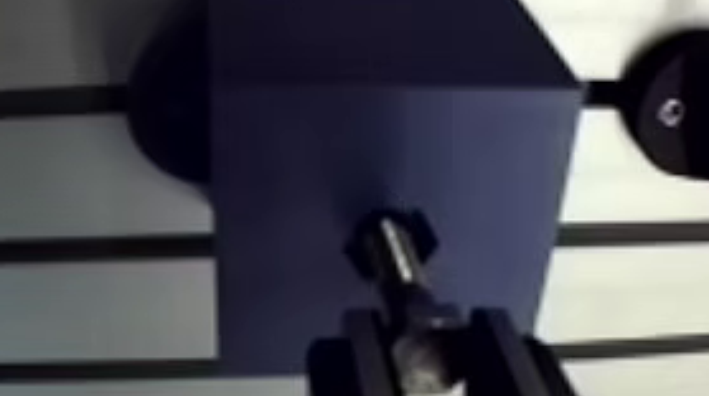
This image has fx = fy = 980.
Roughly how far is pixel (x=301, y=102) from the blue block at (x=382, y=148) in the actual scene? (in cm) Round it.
About 2 cm
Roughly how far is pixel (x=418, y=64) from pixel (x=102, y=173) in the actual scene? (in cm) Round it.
About 11 cm
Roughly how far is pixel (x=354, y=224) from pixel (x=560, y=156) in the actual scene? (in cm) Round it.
About 5 cm
